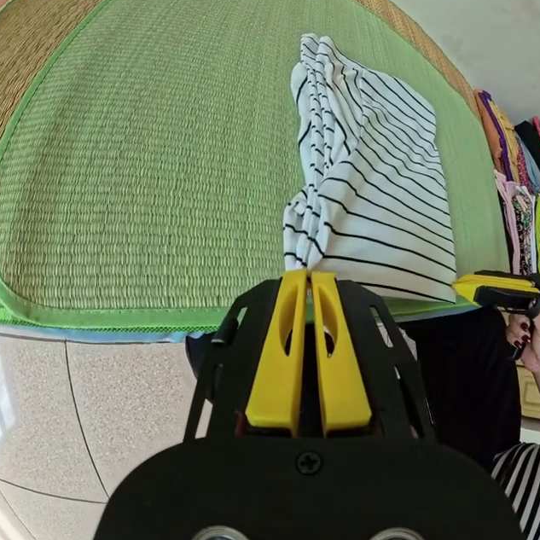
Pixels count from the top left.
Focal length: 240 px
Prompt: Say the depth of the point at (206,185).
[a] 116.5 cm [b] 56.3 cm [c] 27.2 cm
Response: c

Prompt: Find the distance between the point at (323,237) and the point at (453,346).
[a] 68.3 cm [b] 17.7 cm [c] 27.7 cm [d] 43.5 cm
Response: a

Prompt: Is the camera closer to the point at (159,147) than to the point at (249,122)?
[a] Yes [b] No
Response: a

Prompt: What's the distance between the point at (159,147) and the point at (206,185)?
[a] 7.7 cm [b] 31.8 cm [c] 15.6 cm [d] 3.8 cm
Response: a

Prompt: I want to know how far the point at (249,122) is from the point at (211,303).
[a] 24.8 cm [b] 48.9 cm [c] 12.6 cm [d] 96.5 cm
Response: a

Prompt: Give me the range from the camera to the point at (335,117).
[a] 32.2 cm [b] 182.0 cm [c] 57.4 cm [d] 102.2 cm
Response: a

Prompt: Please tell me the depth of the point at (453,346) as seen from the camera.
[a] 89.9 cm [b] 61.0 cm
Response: b

